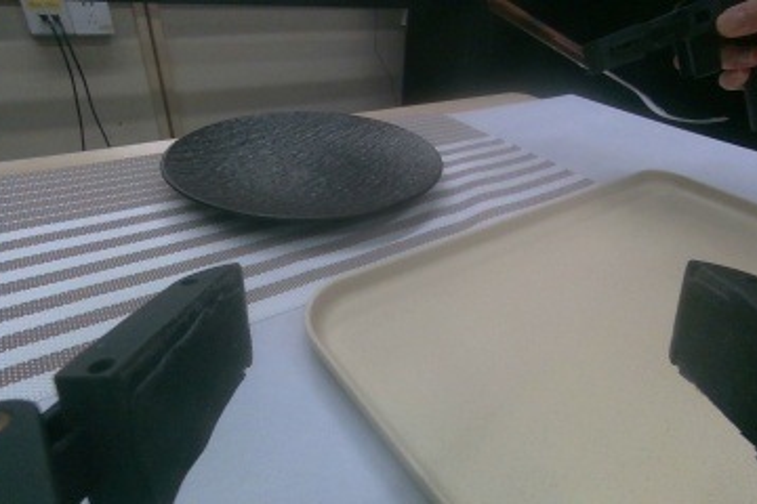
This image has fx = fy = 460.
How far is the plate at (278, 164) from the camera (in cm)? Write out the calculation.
Actual span ~ 20.5 cm
Edges: (162, 165), (442, 165)
Span in the image = 442 - 162 = 280 px
Distance from the camera = focal length * actual span / span in the image = 460 * 20.5 / 280 = 33.7 cm
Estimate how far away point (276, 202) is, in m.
0.311
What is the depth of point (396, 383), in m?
0.203
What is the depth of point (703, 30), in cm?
30.1
